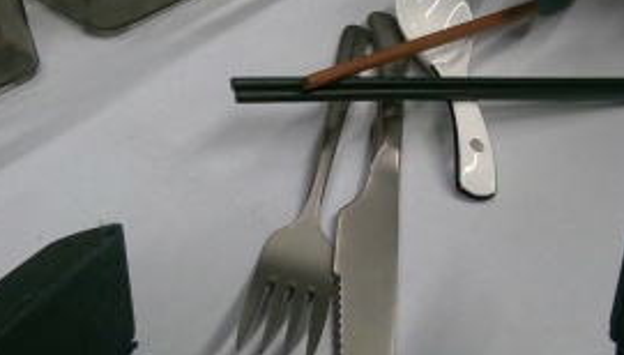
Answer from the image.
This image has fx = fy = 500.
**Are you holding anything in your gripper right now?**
No, your gripper is open and isn't holding anything.

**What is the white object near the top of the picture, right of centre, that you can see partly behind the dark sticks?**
It is a white spoon.

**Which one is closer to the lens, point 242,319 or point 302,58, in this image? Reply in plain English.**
Point 242,319.

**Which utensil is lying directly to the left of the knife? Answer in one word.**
Fork

